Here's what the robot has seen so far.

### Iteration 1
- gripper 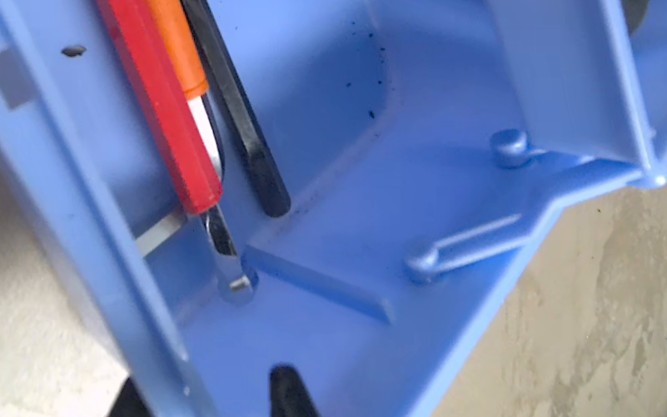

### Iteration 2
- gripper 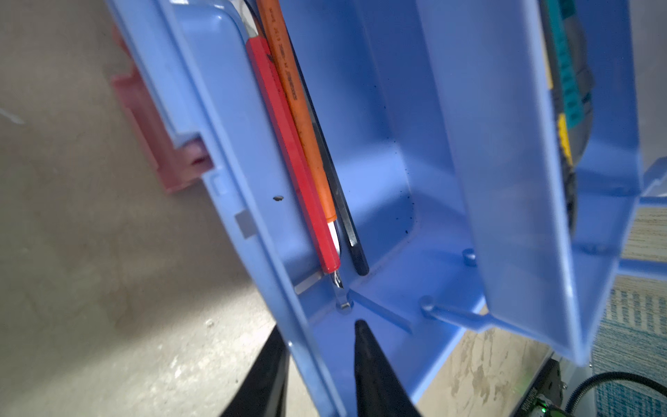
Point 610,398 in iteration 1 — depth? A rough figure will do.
38 centimetres

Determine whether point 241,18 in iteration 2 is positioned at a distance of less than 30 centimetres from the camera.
yes

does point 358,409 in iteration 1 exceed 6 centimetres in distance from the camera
yes

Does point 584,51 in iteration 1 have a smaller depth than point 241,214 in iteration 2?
no

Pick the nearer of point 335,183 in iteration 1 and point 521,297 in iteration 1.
point 335,183 in iteration 1

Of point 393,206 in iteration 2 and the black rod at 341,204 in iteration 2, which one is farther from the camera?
point 393,206 in iteration 2

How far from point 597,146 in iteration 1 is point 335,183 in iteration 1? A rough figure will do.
7 centimetres

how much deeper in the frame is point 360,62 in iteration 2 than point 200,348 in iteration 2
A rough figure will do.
4 centimetres

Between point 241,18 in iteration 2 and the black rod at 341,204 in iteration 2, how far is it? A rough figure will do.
11 centimetres

